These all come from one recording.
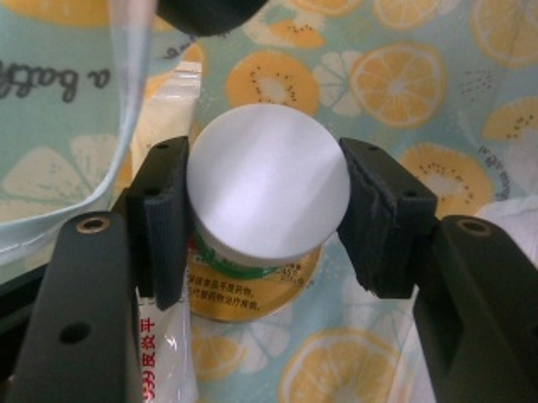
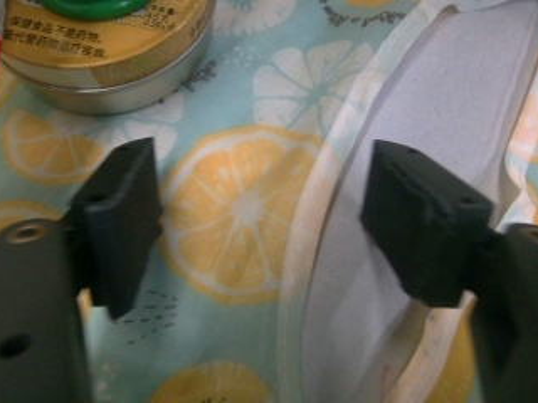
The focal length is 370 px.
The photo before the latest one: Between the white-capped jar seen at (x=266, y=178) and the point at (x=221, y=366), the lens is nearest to the white-capped jar seen at (x=266, y=178).
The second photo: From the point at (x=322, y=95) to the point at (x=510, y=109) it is 6 centimeters.
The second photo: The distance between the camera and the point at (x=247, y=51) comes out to 12 centimeters.
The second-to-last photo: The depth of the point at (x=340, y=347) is 15 centimeters.
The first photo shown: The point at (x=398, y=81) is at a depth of 20 centimeters.
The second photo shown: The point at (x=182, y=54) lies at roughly 10 centimeters from the camera.
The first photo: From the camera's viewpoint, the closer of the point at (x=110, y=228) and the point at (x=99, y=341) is the point at (x=99, y=341).
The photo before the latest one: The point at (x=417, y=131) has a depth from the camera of 19 centimeters.
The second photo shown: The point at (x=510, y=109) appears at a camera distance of 12 centimeters.
